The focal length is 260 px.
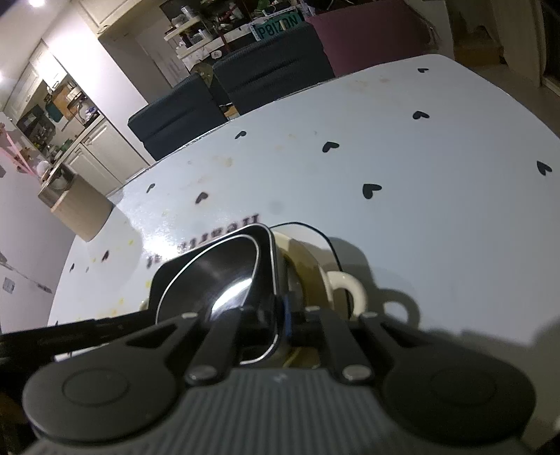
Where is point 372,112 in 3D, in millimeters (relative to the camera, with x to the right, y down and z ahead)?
(179, -247, 441)

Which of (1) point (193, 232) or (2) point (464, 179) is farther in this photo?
(1) point (193, 232)

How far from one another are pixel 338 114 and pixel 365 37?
56.43 inches

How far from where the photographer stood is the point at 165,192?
601 mm

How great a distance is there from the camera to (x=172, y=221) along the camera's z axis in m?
0.51

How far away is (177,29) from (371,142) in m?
2.04

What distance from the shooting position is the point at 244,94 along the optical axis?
0.83 meters

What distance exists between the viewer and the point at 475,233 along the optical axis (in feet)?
0.82

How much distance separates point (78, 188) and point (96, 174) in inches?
98.55

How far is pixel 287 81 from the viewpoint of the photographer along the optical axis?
2.652 ft

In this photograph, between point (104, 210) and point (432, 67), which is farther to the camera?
point (104, 210)

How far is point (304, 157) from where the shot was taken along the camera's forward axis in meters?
0.45

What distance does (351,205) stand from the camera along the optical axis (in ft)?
1.15

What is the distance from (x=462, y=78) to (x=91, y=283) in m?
1.04

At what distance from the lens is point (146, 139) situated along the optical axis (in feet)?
3.15

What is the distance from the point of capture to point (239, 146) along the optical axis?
1.837 feet

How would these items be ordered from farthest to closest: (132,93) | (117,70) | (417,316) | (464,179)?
(132,93) → (117,70) → (464,179) → (417,316)

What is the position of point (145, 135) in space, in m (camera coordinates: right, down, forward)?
(-0.572, -0.443, 0.938)

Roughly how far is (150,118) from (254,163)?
69.8cm

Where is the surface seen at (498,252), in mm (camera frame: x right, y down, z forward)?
(254, 15, 226)

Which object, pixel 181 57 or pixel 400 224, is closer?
pixel 400 224

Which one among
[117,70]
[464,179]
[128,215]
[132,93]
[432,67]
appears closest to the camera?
[464,179]

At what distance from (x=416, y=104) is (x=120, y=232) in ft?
2.51
